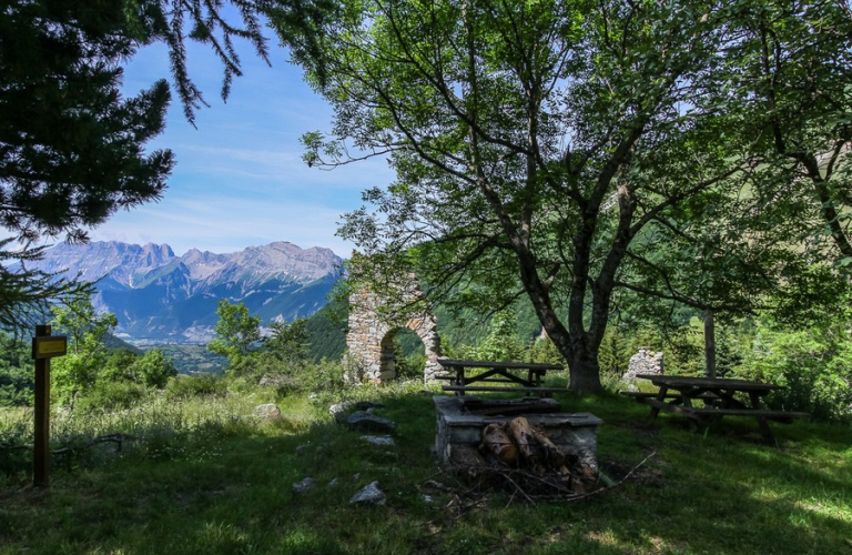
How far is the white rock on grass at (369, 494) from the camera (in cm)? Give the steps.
Edge pixels: (350, 499), (385, 499)
Physical span ≈ 29.1 cm
Span in pixels = 385 − 350 = 35 px
Focal length ≈ 480 px
Depth = focal length × physical span ÷ span in pixels = 480 × 29.1 ÷ 35 = 399.1 cm
